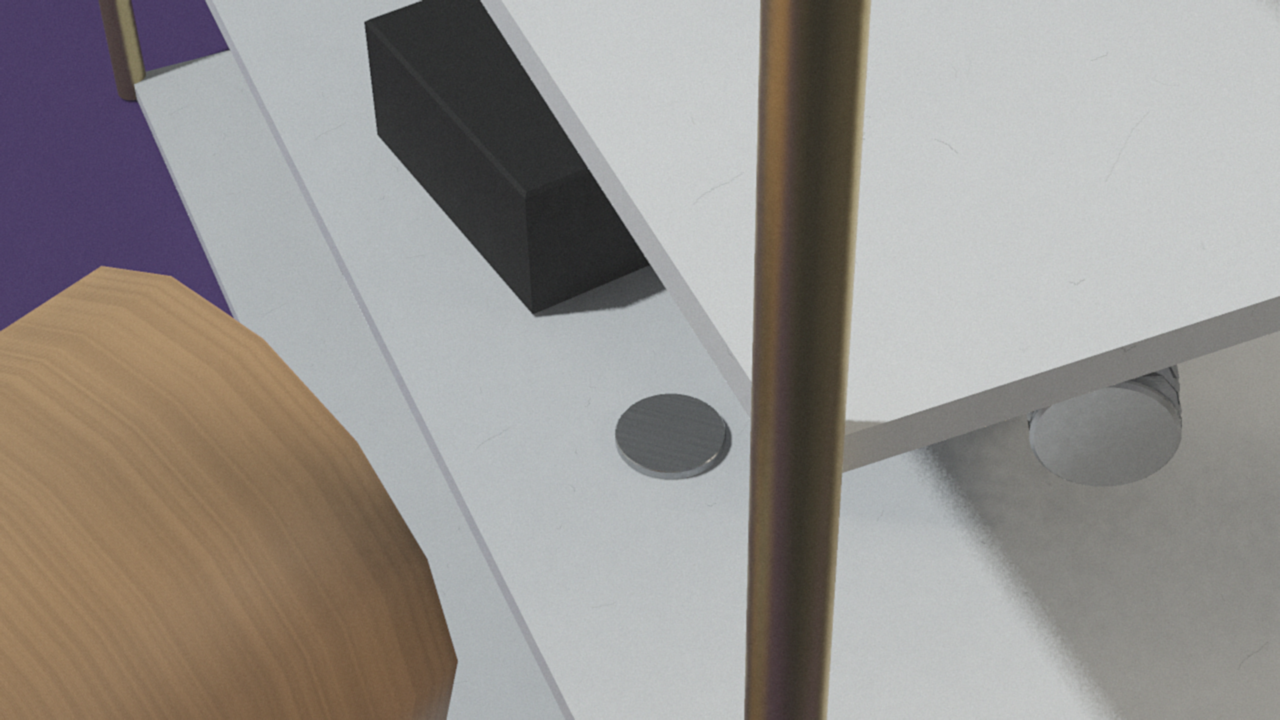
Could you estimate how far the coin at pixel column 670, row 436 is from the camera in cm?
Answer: 43.4 cm
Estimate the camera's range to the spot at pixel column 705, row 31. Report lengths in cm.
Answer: 30.1 cm
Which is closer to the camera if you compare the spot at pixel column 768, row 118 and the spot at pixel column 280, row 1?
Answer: the spot at pixel column 768, row 118
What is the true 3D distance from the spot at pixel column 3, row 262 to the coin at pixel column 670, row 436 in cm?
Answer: 31.8 cm
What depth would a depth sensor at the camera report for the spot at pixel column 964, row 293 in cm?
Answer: 26.5 cm
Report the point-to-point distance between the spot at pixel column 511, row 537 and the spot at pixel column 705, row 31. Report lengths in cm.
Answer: 14.2 cm
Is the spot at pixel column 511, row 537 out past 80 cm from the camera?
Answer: nope
